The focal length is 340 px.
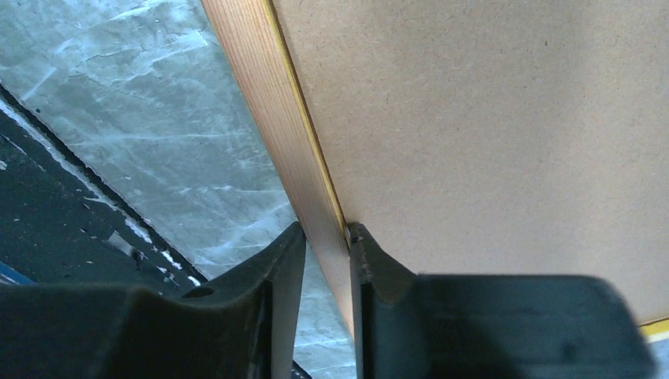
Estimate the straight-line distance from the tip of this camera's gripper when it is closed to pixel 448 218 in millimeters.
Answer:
57

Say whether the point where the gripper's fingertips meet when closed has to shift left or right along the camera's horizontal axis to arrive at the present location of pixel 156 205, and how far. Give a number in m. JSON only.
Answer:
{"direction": "left", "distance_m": 0.071}

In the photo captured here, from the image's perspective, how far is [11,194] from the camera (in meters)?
0.127

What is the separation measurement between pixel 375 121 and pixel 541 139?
0.070 metres

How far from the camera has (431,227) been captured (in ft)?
0.533

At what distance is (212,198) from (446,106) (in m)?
0.100

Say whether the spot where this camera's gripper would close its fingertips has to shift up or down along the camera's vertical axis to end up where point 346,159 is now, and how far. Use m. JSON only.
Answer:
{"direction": "up", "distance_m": 0.030}

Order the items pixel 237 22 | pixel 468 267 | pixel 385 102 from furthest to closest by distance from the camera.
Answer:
1. pixel 468 267
2. pixel 385 102
3. pixel 237 22

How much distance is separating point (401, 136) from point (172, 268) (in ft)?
0.405

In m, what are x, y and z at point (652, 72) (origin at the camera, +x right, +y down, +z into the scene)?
(0.116, -0.043, 0.126)

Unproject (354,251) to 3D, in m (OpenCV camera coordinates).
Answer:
(0.004, 0.020, 0.108)

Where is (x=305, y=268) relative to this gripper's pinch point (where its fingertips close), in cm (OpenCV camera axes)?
(-1.2, 2.3, 2.8)

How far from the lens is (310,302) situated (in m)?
0.196

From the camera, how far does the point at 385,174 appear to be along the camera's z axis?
5.54 inches

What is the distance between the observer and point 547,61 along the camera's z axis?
0.118m

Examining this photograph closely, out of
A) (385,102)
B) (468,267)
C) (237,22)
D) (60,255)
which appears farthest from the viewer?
(468,267)

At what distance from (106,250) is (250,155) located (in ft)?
0.266

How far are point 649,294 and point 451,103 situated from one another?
223 mm

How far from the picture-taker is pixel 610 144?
0.474ft

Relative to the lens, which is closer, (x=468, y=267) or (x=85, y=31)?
(x=85, y=31)

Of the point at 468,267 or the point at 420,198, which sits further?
the point at 468,267

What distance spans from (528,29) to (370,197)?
0.083m

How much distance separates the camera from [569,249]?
0.186m

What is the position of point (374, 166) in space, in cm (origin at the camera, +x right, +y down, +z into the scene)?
(1.3, -0.9, 13.8)

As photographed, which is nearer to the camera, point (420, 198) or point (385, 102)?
point (385, 102)

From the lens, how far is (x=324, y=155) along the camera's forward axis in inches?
5.21

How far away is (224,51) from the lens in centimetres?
10.4
